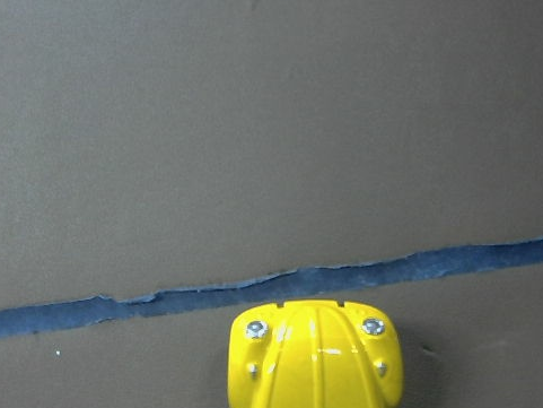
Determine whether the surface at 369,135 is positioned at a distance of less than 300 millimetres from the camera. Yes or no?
yes
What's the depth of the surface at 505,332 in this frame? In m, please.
0.175 metres, roughly.
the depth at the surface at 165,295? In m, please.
It's about 0.180 metres away.
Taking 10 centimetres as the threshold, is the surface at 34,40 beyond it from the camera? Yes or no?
yes
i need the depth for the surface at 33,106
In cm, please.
Estimated at 19.3 centimetres.
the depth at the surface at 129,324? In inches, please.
Depth: 7.0 inches.
